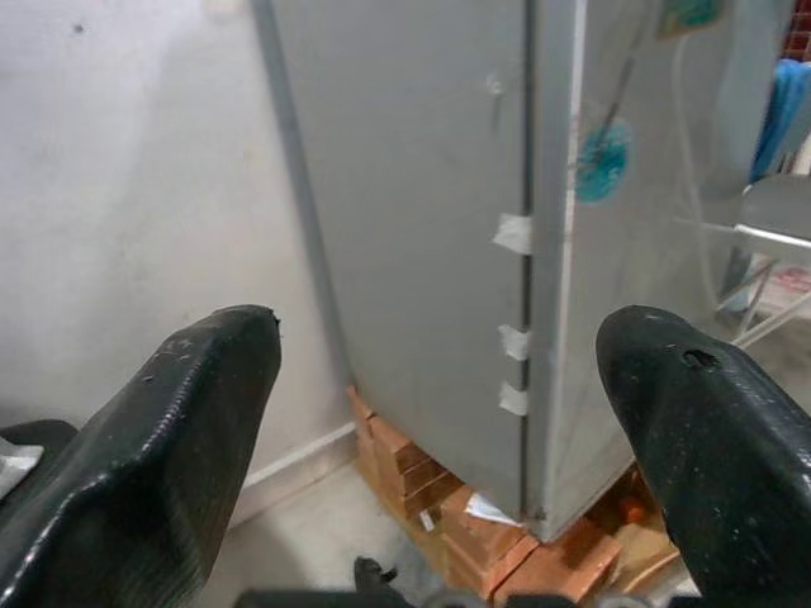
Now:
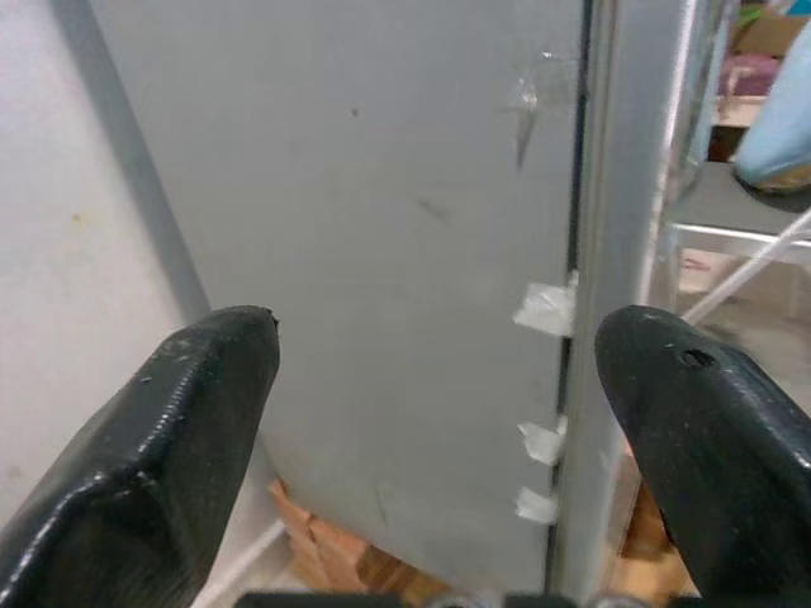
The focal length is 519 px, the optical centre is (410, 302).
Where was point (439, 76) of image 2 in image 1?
[454, 70]
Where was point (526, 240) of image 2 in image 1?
[499, 181]
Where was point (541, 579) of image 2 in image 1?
[519, 465]
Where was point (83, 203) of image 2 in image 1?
[251, 145]
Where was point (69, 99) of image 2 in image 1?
[253, 74]
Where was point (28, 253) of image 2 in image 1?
[213, 173]
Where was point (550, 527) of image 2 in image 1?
[523, 419]
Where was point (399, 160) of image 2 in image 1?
[433, 124]
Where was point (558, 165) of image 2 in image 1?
[514, 130]
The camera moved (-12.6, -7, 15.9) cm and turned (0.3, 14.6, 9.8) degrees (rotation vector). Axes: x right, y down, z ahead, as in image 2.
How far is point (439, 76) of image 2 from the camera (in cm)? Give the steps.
Match in image 1: (454, 70)
Lens distortion: small
Without the rotation = (454, 70) rotated by (-0.3, -14.6, -9.8) degrees = (280, 76)
Shift in x = 280 - 439 = -159 px
Pixels from centre = 280 - 410 = -130 px
Depth = (focal length * move right - pixels from centre * move ahead) / shift = (519 * (-12.6) - (-130) * 15.9) / (-159) = (-6539.4 - (-2067)) / (-159) = -4472.4 / (-159) = 28.1 cm
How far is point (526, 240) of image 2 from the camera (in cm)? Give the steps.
Match in image 1: (499, 181)
Lens distortion: small
Without the rotation = (499, 181) rotated by (-0.3, -14.6, -9.8) degrees = (345, 183)
Shift in x = 345 - 526 = -181 px
Pixels from centre = 345 - 410 = -65 px
Depth = (focal length * move right - pixels from centre * move ahead) / shift = (519 * (-12.6) - (-65) * 15.9) / (-181) = (-6539.4 - (-1033.5)) / (-181) = -5505.9 / (-181) = 30.4 cm
